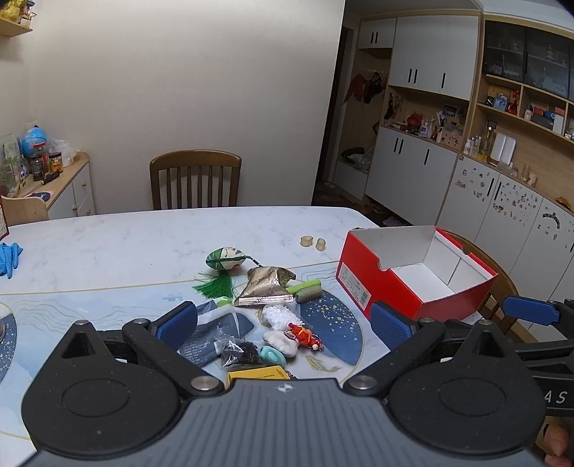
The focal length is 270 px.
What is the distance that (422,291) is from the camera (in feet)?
1.758

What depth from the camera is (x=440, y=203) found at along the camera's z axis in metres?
2.042

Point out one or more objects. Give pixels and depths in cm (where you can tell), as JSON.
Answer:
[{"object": "red shoebox", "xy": [380, 283], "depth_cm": 41.5}, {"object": "teal ring", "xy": [272, 355]}, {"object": "crumpled gold foil packet", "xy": [265, 287], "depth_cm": 43.7}, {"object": "green roller", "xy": [308, 291], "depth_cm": 46.6}, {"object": "marble table", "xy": [143, 236], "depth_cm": 56.8}, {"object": "red figurine", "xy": [303, 334], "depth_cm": 37.0}]

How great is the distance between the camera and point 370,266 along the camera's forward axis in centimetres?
43.7

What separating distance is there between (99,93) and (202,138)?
595 millimetres

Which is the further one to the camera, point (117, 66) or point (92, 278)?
point (117, 66)

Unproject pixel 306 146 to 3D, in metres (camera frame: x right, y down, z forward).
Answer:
(0.127, -0.538, 1.505)

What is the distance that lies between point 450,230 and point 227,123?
191.3 cm

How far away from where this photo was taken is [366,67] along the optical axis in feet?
9.080

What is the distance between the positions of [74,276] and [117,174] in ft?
3.012

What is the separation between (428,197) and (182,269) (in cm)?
226.9

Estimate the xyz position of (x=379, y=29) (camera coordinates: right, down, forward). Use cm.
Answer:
(106.4, -235.6, 221.3)

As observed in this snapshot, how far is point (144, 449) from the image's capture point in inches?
1.34

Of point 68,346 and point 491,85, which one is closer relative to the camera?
point 68,346

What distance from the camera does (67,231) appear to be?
1.722 ft

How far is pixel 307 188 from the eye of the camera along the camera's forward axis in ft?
5.428

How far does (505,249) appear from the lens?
1.502 metres

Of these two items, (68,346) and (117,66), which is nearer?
(68,346)
